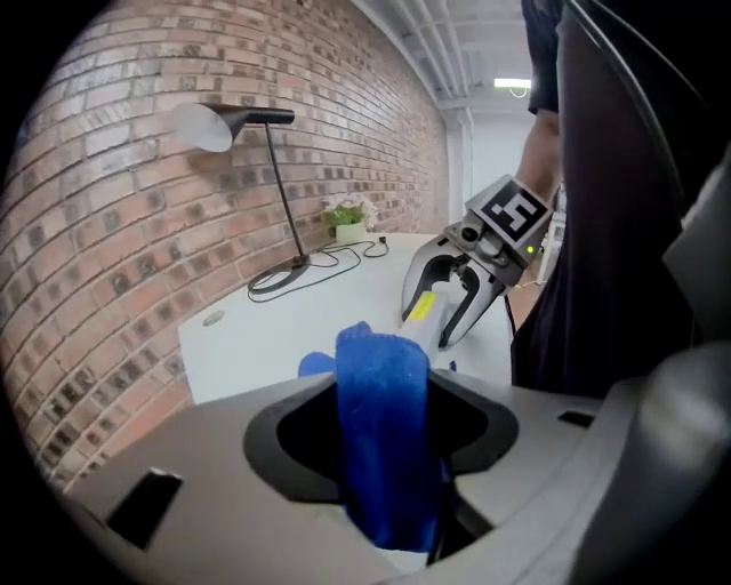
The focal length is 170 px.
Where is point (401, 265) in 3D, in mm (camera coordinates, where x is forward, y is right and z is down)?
(435, 57, -52)

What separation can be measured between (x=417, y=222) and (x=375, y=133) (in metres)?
0.933

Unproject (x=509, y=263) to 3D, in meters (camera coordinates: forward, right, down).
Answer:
(0.162, 0.144, -0.025)

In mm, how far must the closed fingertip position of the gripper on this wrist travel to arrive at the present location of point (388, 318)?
150

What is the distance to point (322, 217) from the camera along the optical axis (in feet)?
2.090

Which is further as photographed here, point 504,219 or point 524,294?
point 524,294

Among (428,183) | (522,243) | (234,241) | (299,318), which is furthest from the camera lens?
(428,183)

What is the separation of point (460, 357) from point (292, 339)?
22.6 centimetres

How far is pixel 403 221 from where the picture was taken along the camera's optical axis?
132.6 cm

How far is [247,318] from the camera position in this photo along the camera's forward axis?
284 mm

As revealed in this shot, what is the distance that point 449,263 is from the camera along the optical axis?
0.671ft

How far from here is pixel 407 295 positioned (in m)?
0.197

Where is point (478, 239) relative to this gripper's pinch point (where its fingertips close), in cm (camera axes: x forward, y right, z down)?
(5.8, 9.9, -10.4)

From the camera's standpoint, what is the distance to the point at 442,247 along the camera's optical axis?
0.648 ft

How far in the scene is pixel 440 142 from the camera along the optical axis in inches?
82.99

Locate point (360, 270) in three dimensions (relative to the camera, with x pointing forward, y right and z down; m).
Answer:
(0.431, -0.047, -0.040)

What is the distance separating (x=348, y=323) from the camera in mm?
255

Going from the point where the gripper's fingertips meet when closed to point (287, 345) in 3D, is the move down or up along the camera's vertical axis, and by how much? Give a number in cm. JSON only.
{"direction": "down", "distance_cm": 3.2}

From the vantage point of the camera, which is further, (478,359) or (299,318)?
(299,318)

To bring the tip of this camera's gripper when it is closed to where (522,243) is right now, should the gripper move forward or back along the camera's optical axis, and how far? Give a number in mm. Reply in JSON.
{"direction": "forward", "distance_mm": 28}

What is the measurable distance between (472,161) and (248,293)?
3739 mm

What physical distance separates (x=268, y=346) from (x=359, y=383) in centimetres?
20.2

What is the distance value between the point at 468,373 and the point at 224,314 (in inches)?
18.00

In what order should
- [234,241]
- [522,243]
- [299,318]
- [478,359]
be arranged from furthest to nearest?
[234,241] → [299,318] → [478,359] → [522,243]

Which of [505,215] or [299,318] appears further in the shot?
[299,318]

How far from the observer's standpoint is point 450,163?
2.766 m

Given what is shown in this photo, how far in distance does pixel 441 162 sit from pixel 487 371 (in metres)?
3.028
